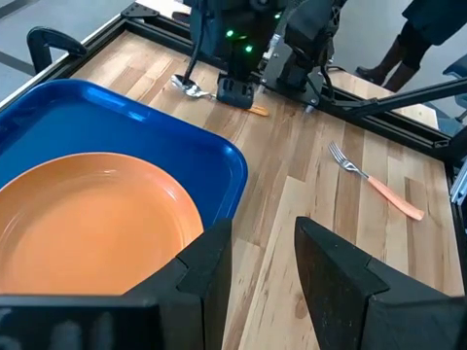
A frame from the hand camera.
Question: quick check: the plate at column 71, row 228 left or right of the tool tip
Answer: left

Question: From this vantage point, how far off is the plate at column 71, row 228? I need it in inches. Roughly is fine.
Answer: 15

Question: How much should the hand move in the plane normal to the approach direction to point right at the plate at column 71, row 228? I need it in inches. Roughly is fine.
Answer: 9 to the left / 5 down

